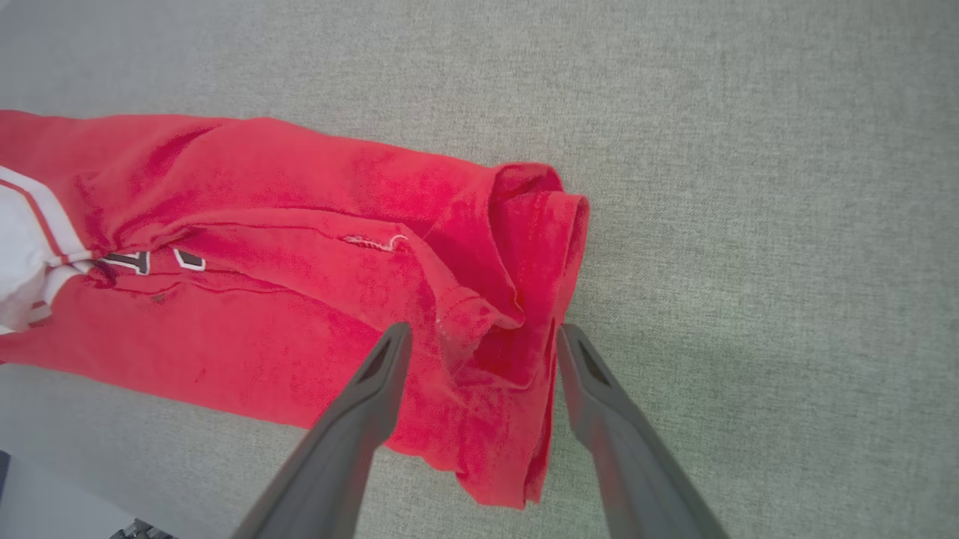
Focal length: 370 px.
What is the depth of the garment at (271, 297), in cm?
18.1
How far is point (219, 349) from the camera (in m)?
0.18
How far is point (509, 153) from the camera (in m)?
0.17
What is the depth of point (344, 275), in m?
0.16
